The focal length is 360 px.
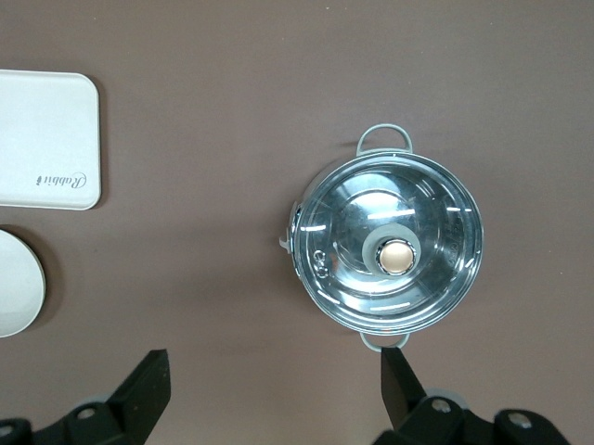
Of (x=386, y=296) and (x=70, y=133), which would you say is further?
(x=70, y=133)

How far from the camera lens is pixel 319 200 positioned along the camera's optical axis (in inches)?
19.57

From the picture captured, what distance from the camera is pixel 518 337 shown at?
0.608 meters

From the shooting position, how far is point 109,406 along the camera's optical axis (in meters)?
0.110

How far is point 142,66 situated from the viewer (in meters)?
0.569

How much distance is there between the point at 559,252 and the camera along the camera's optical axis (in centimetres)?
58.3

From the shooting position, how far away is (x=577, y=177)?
564 millimetres

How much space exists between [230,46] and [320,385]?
0.589m

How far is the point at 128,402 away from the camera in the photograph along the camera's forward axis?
11.4 cm

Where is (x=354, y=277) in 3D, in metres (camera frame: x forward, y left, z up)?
(0.564, -0.086, -0.084)

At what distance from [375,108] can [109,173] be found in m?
0.450

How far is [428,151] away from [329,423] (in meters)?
0.507

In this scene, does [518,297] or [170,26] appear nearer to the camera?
[170,26]

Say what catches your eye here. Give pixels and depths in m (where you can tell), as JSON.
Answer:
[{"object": "glass lid", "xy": [389, 244]}, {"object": "round cream plate", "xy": [15, 284], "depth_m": 0.631}]

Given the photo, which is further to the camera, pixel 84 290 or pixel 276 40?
pixel 84 290

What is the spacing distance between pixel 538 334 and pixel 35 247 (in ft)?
2.893

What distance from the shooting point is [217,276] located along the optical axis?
61.6 cm

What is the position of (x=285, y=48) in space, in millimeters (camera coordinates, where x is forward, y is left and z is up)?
(555, 22, 273)
